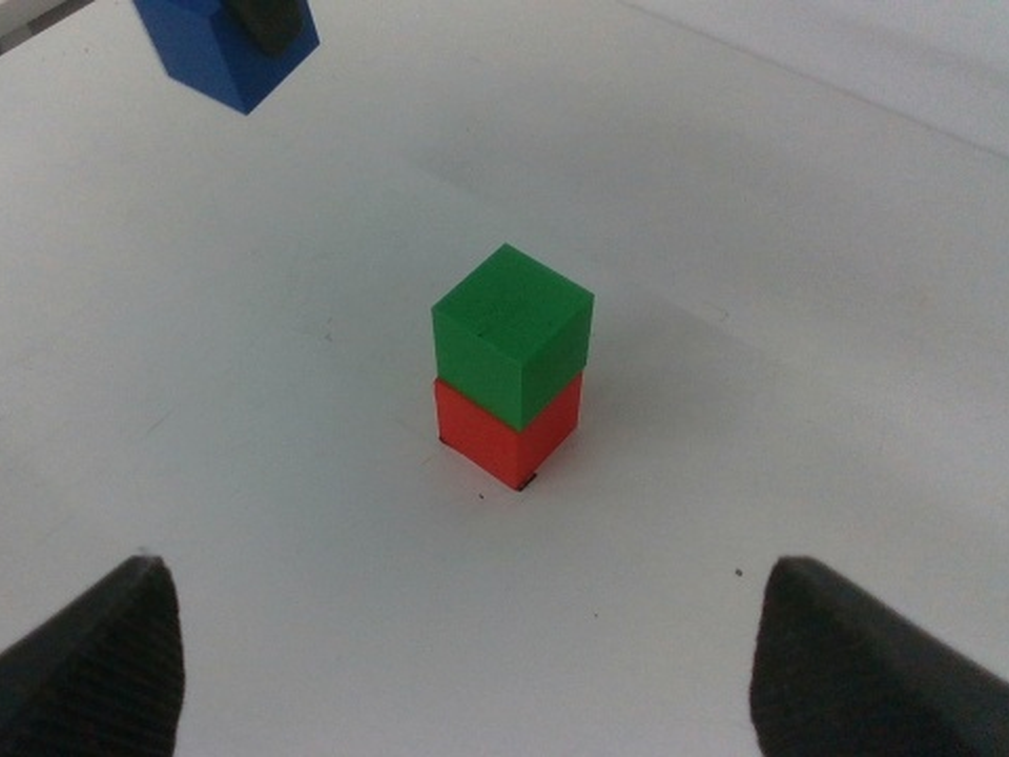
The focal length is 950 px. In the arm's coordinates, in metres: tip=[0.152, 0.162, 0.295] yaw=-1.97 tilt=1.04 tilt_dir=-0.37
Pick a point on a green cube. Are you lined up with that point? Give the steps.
Green cube: at (511, 326)
Going straight down, the gripper lands: below the image
Error right in the image ≈ 0.022 m
Error up in the image ≈ 0.213 m
Image right, in the arm's axes = (cos(yaw), sin(yaw)) = (cos(-1.97), sin(-1.97)) = (-0.389, -0.921)
Image up, in the arm's axes = (-sin(yaw), cos(yaw)) = (0.921, -0.389)
Move = error right × image right + error up × image up = 0.022 × (-0.389, -0.921) + 0.213 × (0.921, -0.389) = (0.188, -0.103) m
New position = tip + move = (0.152, 0.162) + (0.188, -0.103) = (0.340, 0.059) m
Distance to move = √(0.188² + (-0.103)²) = 0.214 m
Lined up (within 0.02 m)? 0.214 ≥ 0.02, so no
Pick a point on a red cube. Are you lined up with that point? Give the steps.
Red cube: at (505, 434)
Going straight down, the gripper lands: below the image
Error right in the image ≈ 0.020 m
Error up in the image ≈ 0.202 m
Image right, in the arm's axes = (cos(yaw), sin(yaw)) = (cos(-1.97), sin(-1.97)) = (-0.389, -0.921)
Image up, in the arm's axes = (-sin(yaw), cos(yaw)) = (0.921, -0.389)
Move = error right × image right + error up × image up = 0.020 × (-0.389, -0.921) + 0.202 × (0.921, -0.389) = (0.178, -0.097) m
New position = tip + move = (0.152, 0.162) + (0.178, -0.097) = (0.330, 0.065) m
Distance to move = √(0.178² + (-0.097)²) = 0.203 m
Lined up (within 0.02 m)? 0.203 ≥ 0.02, so no
